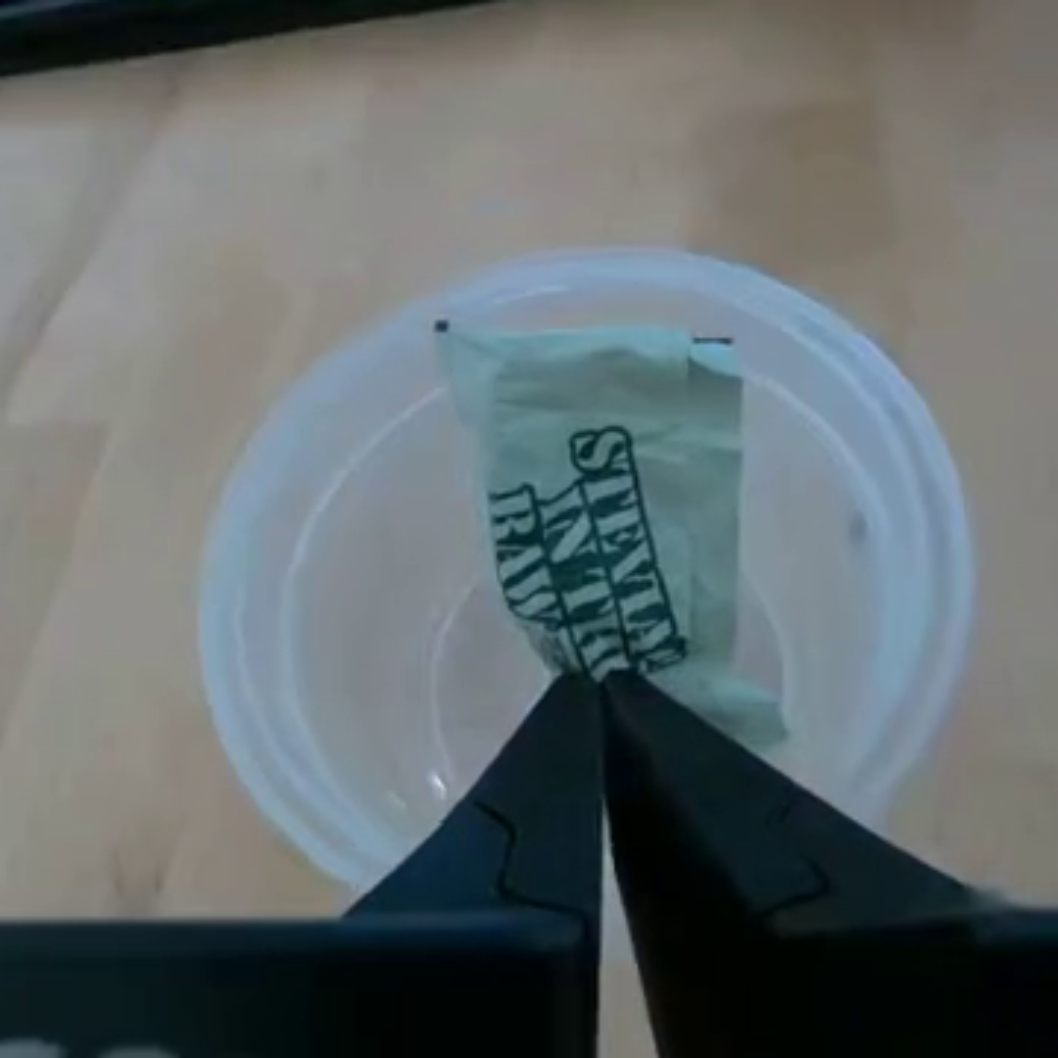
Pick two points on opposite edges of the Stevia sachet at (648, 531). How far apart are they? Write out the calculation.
Actual span ≈ 2.8 cm
Edge pixels: (489, 551), (740, 521)
Span in the image = √((740 - 489)² + (551 - 521)²) = 253 px
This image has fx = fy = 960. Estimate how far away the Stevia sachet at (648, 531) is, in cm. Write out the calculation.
Distance = focal length × actual span / span in the image = 960 × 2.8 / 253 = 10.6 cm
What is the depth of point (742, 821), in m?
0.070
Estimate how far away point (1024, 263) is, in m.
0.187
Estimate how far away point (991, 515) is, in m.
0.163
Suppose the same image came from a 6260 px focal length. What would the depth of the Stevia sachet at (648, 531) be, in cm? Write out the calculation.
Distance = focal length × actual span / span in the image = 6260 × 2.8 / 253 = 69.3 cm
